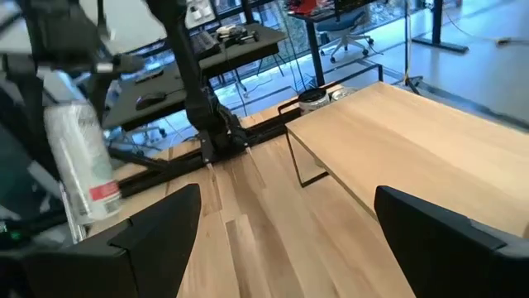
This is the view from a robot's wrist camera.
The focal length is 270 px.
the white can seen at (74, 132) L-R distance from jaws:
24.8 cm left
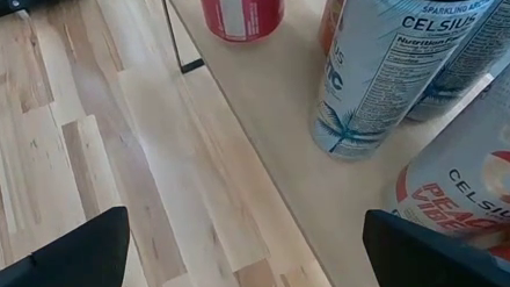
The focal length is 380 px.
the silver can seen at (415, 6) L-R distance from jaws:
6.4 cm right
